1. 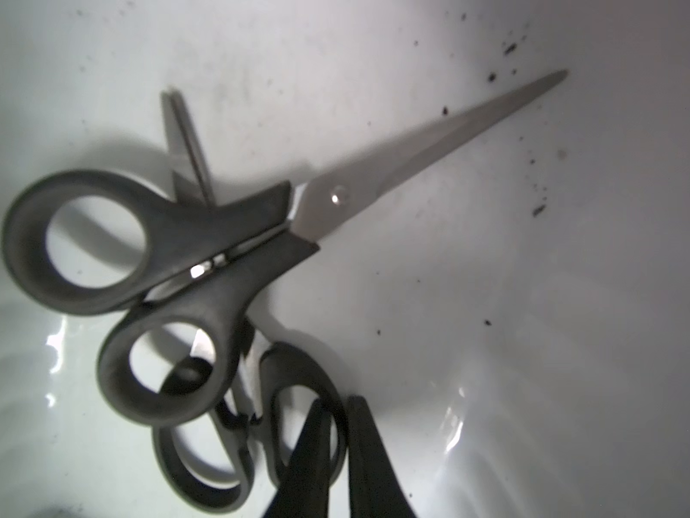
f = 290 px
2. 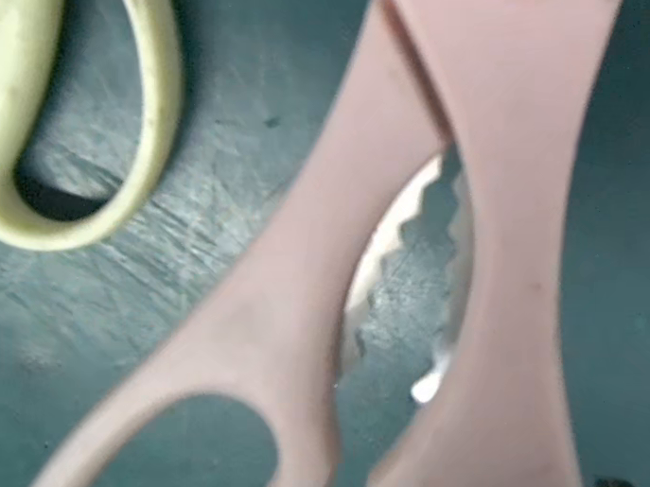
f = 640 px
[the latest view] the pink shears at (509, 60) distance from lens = 6.6 centimetres
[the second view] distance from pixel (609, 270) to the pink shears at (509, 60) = 11.4 centimetres
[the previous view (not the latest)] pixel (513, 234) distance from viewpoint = 8.7 centimetres
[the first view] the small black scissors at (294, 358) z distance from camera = 8.5 centimetres
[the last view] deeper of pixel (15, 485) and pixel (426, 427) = pixel (15, 485)
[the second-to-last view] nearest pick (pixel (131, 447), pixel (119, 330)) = pixel (119, 330)
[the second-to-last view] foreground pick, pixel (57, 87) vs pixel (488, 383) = pixel (57, 87)
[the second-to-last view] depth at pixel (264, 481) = 10.1 centimetres
